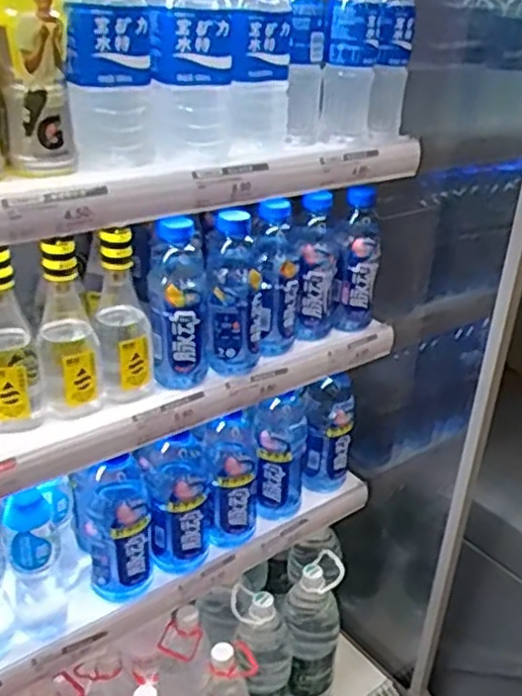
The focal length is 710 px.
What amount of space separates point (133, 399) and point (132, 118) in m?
0.345

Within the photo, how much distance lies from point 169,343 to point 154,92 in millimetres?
291

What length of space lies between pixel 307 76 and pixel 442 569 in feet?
2.646

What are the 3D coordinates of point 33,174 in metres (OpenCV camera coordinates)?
(-0.220, -0.167, 0.714)

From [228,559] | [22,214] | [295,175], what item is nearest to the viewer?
[22,214]

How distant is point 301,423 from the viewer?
114.0 centimetres

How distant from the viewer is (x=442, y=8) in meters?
0.924

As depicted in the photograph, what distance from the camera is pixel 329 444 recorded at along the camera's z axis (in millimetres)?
1185

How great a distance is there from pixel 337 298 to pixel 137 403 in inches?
13.31

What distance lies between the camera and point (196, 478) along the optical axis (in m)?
1.000

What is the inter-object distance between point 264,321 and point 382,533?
0.653m

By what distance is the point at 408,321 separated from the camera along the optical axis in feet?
3.775

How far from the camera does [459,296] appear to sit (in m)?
1.222

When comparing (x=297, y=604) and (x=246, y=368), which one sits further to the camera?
(x=297, y=604)

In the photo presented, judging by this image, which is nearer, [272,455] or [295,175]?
[295,175]

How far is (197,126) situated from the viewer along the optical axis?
77.3 centimetres

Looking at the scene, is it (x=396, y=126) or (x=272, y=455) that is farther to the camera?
(x=272, y=455)

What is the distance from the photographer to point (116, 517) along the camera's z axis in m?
0.928

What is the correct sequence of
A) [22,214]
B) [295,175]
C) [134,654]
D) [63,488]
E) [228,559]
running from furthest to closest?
[134,654], [228,559], [63,488], [295,175], [22,214]

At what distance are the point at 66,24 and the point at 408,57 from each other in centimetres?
44.3

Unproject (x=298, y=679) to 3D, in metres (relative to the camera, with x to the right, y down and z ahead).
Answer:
(0.064, 0.574, 1.209)

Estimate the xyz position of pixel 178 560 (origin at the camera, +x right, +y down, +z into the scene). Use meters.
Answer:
(-0.120, 0.311, 1.043)

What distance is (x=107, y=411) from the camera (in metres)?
0.872
